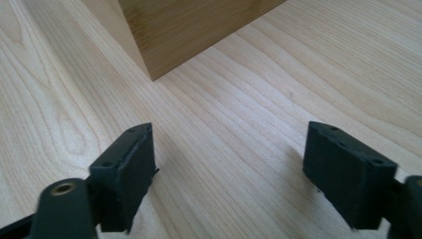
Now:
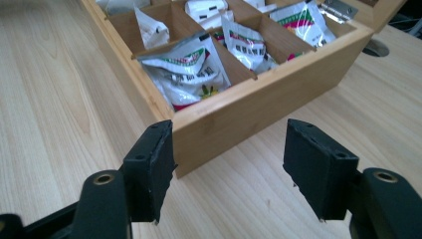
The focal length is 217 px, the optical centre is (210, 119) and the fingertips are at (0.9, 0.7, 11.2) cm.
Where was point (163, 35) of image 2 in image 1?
out of view
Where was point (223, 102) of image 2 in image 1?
out of view
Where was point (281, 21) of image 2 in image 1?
out of view
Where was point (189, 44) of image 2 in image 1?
out of view
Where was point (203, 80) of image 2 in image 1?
out of view
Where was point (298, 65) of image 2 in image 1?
out of view
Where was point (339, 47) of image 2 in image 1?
out of view
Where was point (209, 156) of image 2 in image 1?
[196, 50]
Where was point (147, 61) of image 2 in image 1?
out of view
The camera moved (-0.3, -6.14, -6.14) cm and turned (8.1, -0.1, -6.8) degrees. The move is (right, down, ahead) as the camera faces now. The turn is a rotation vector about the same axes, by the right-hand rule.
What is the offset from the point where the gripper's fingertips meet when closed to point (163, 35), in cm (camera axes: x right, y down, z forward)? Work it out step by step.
In image 1: out of view, so can't triangulate
Estimated depth ≈ 20.0 cm
Right of the camera = (x - centre x) × depth / focal length = (163 - 210) × 20.0 / 217 = -4.3 cm
Down from the camera = (y - centre y) × depth / focal length = (35 - 119) × 20.0 / 217 = -7.7 cm
Offset = (right, down, depth) - fingertips = (-4.3, -7.7, 20.0) - (0.9, 0.7, 11.2) = (-5.2, -8.4, 8.8) cm
Is that point where the fingertips would close? no
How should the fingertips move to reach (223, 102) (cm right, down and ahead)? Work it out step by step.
In image 1: out of view, so can't triangulate
Estimated depth ≈ 15.0 cm
Right of the camera = (x - centre x) × depth / focal length = (223 - 210) × 15.0 / 217 = 0.9 cm
Down from the camera = (y - centre y) × depth / focal length = (102 - 119) × 15.0 / 217 = -1.2 cm
Offset = (right, down, depth) - fingertips = (0.9, -1.2, 15.0) - (0.9, 0.7, 11.2) = (0.0, -1.9, 3.8) cm
Is that point where the fingertips would close? no
